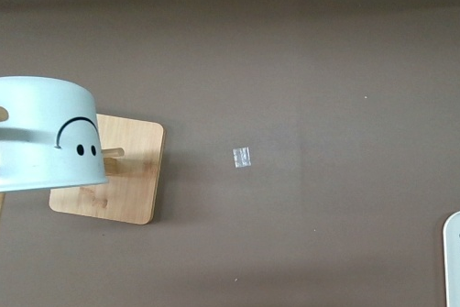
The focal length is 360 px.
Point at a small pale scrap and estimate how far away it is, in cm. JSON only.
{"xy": [242, 159], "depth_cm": 56.1}
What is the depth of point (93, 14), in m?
0.557
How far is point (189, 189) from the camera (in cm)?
56.1
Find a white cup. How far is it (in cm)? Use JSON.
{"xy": [47, 147], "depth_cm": 27.8}
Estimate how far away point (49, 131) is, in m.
0.279
